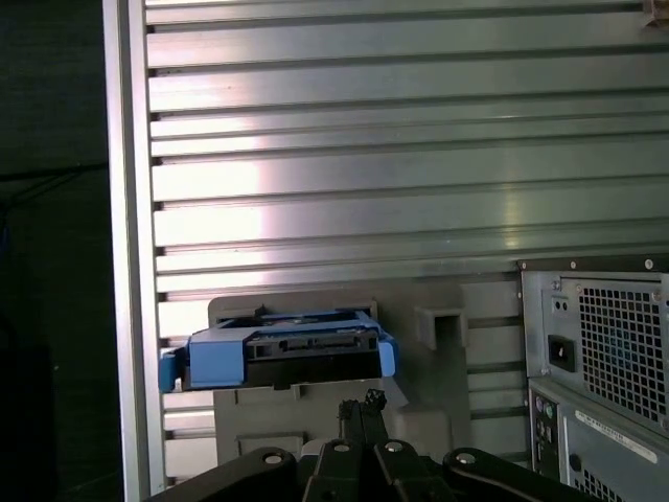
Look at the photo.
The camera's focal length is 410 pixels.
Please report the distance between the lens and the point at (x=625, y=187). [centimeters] 36.9 centimeters
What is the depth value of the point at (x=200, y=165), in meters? 0.361 meters
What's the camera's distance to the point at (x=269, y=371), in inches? 8.0 inches
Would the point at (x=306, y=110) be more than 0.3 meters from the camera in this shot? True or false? True
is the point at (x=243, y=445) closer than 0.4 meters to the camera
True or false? True
